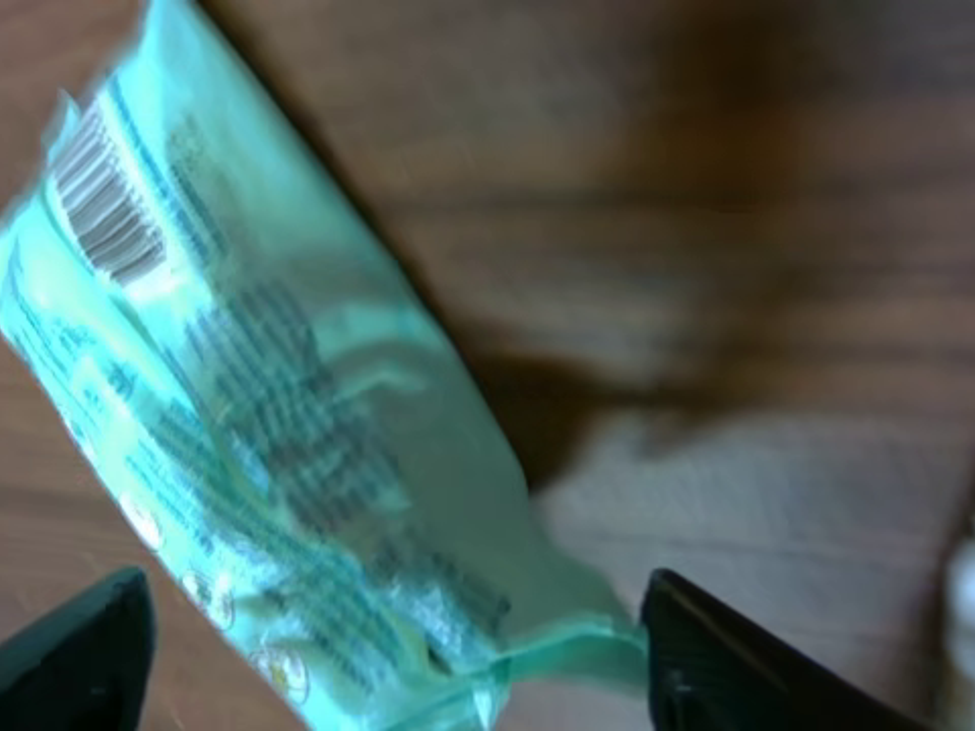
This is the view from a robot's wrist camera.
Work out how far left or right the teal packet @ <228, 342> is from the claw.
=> Left by 2.3 cm.
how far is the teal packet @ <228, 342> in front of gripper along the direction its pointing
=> 1.2 cm.
